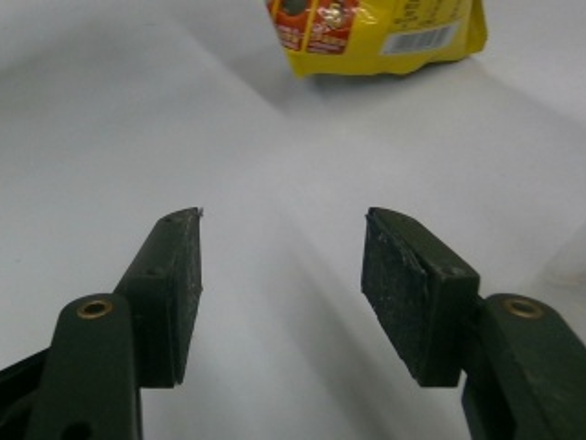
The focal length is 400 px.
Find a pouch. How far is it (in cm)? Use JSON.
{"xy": [376, 28], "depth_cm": 16.6}
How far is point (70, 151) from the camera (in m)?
0.216
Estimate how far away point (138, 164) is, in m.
0.200
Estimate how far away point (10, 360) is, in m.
0.152
